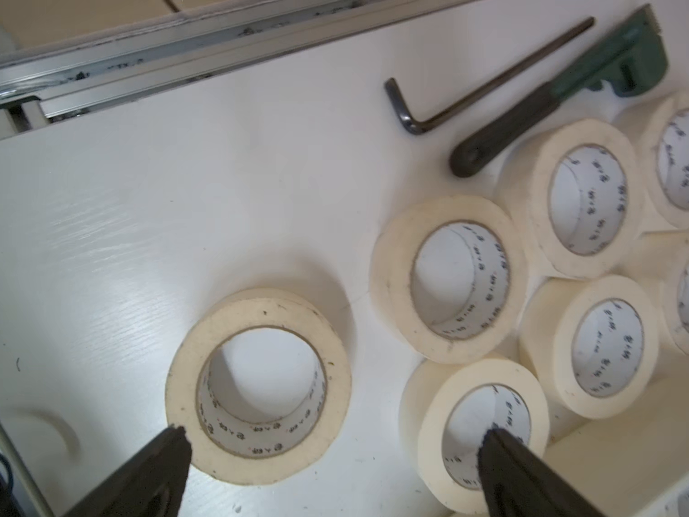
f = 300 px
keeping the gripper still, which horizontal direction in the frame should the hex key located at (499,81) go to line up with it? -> Left
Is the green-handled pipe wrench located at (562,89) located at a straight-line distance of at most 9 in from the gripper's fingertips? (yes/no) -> No
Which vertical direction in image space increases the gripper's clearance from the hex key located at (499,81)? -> Down
